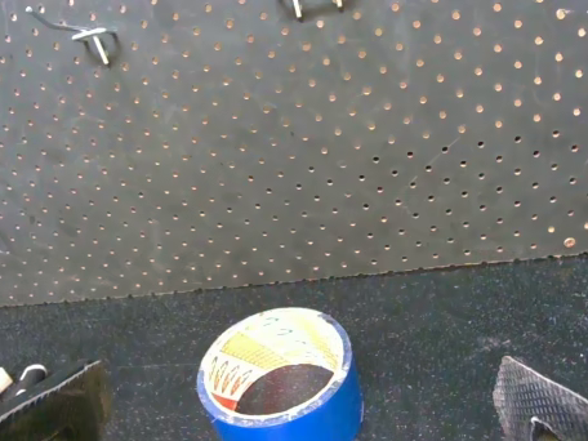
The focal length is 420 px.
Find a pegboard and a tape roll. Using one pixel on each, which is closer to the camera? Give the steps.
Pegboard: pixel (386, 136), depth ≈ 31.8 cm
Tape roll: pixel (276, 384), depth ≈ 28.6 cm
Comparison: 28.6 < 31.8
Answer: tape roll
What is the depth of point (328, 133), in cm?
32.4
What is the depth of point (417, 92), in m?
0.30
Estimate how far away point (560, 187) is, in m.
0.32
